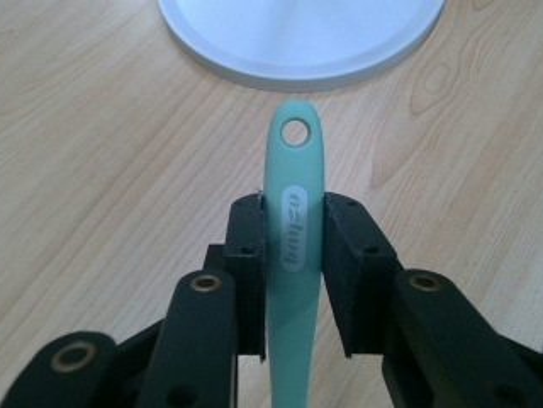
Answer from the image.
**what is distance of the mint-green utensil handle to the camera
Give it in mm. (Use "N/A" if it's out of view.)**
96 mm

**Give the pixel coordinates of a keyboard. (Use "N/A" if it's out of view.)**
N/A

